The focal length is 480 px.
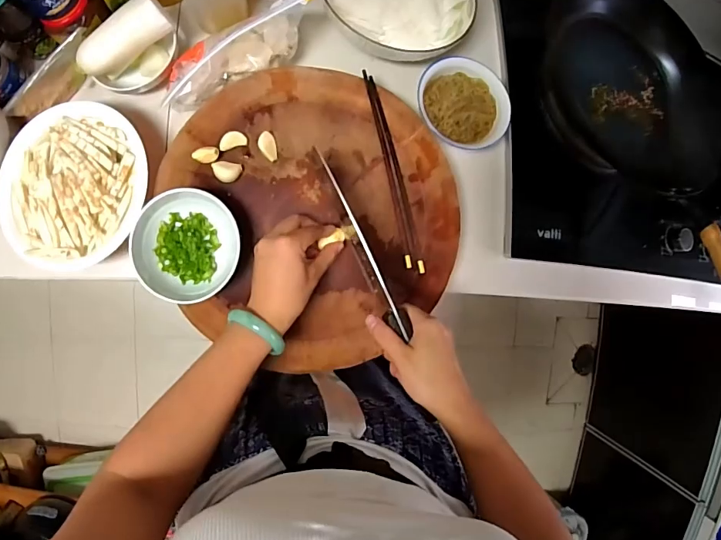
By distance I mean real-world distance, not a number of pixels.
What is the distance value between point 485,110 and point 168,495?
22.82 inches

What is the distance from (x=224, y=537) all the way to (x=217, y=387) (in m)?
0.192

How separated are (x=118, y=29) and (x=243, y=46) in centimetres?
15.5

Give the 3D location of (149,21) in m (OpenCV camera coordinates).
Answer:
(-0.234, -0.306, 0.470)

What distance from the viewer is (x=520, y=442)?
5.217 ft

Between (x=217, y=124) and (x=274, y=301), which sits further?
(x=217, y=124)

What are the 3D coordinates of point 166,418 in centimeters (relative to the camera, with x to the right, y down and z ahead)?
(-16.3, 12.5, 36.4)

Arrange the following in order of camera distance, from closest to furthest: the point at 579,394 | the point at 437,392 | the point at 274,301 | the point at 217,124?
the point at 437,392 < the point at 274,301 < the point at 217,124 < the point at 579,394

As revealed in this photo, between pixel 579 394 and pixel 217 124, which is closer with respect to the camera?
pixel 217 124

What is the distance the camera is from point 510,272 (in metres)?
0.678

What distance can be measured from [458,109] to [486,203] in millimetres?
134

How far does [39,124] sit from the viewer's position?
48.7 centimetres

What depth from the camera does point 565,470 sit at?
63.11 inches

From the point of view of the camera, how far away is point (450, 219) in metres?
0.579

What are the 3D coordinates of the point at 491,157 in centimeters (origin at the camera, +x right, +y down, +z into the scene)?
(18.6, -15.9, 64.1)

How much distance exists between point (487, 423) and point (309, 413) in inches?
6.85

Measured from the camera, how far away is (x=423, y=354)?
43.6cm

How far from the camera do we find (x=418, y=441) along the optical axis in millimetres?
445

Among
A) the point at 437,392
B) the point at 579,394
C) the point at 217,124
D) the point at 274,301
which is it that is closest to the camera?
the point at 437,392

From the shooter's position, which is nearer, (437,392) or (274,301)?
(437,392)

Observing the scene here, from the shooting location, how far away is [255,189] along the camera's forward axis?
0.544 m

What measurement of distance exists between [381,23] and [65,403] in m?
1.430

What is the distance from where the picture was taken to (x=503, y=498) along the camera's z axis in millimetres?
378
